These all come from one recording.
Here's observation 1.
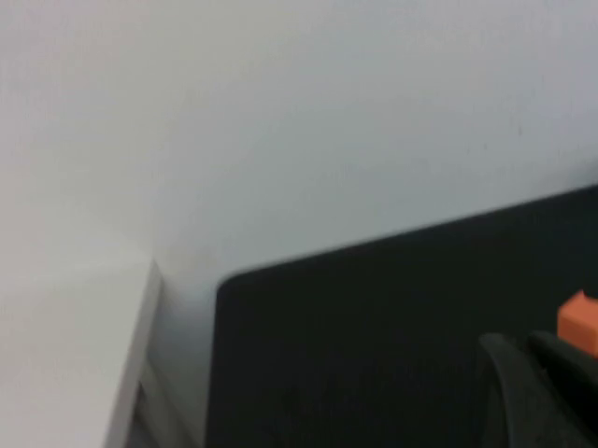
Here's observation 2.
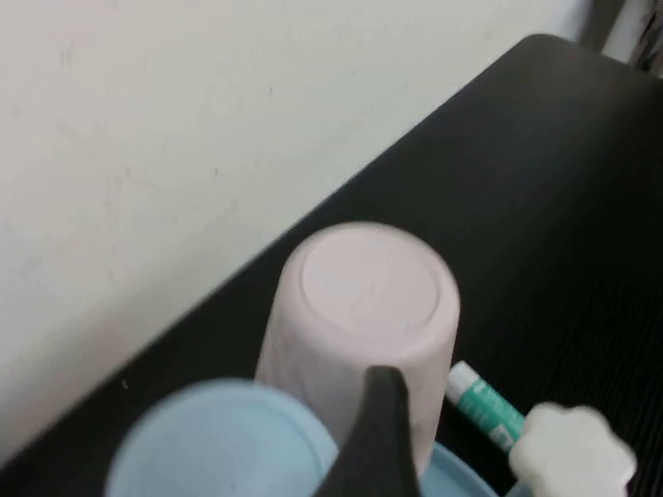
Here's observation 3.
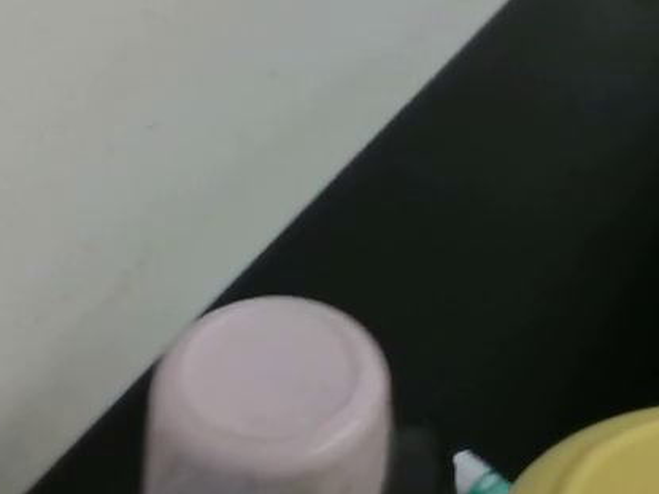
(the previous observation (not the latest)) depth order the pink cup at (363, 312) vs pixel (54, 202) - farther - pixel (54, 202)
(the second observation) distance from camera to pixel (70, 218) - 24 cm
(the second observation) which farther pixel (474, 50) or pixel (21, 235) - pixel (474, 50)
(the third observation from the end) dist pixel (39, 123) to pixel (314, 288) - 36 cm
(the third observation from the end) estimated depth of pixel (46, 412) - 56 cm
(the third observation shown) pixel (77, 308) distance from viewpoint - 35 cm
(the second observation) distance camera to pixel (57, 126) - 21 cm
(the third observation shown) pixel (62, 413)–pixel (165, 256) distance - 7 cm
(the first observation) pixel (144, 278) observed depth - 74 cm
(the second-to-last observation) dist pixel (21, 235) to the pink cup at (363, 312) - 13 cm
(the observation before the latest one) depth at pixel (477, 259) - 40 cm
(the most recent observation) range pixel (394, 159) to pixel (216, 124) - 16 cm
